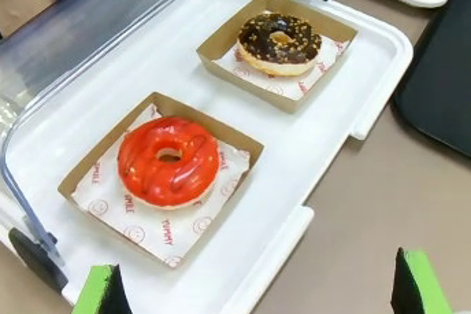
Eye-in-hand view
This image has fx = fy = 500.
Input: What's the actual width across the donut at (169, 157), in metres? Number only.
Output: 0.088
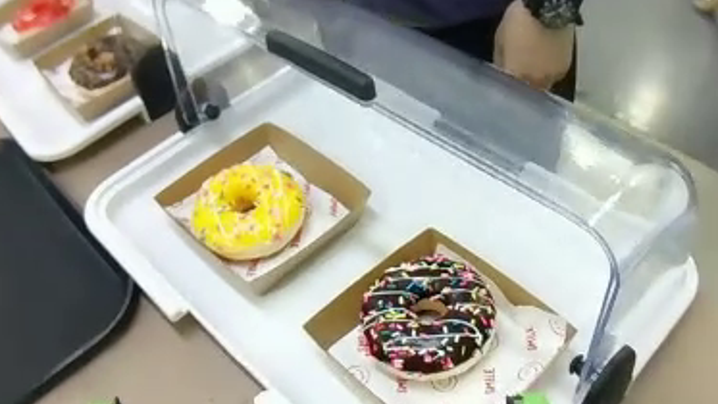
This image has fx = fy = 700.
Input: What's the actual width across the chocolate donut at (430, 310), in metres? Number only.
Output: 0.091
